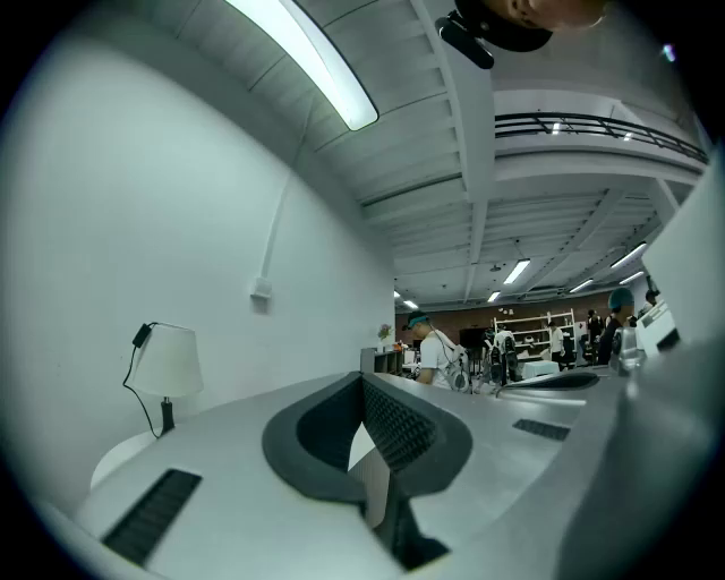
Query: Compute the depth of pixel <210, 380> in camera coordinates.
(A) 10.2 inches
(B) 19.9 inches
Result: B
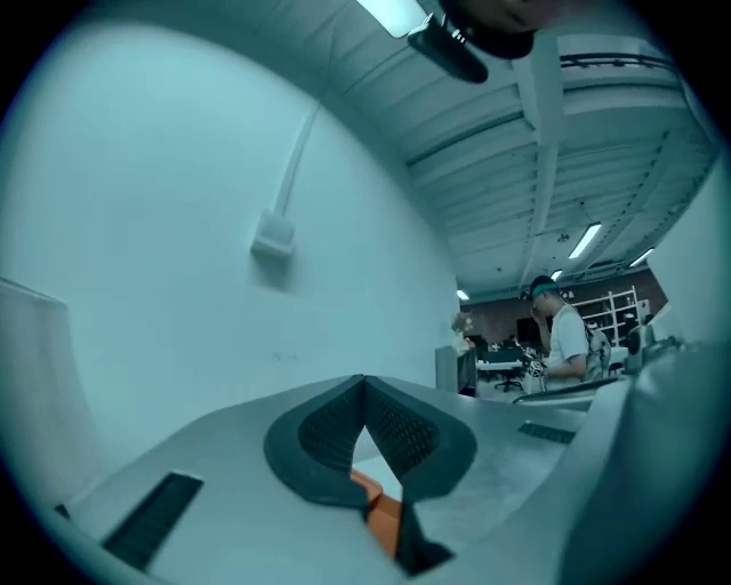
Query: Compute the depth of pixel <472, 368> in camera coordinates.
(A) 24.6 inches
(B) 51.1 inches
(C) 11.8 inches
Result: B
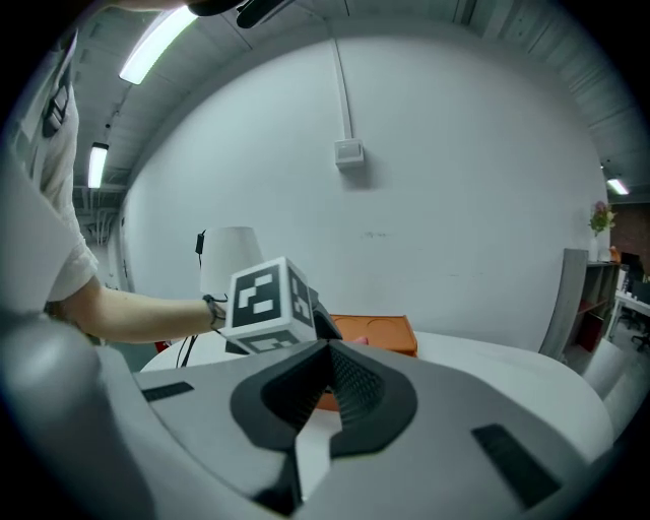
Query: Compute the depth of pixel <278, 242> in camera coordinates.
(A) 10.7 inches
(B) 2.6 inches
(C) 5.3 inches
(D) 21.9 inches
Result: D
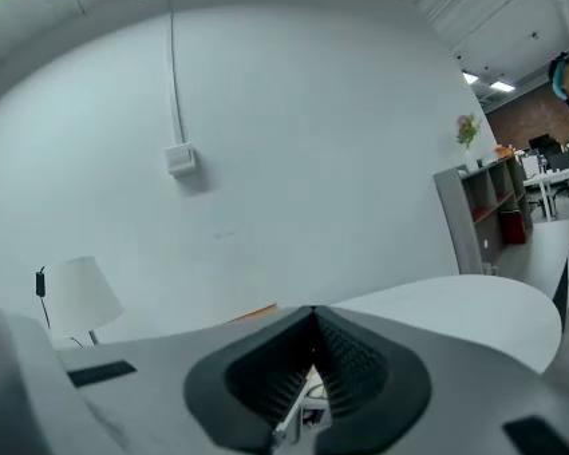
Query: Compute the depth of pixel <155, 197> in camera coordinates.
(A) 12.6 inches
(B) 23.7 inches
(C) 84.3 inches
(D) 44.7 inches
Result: B
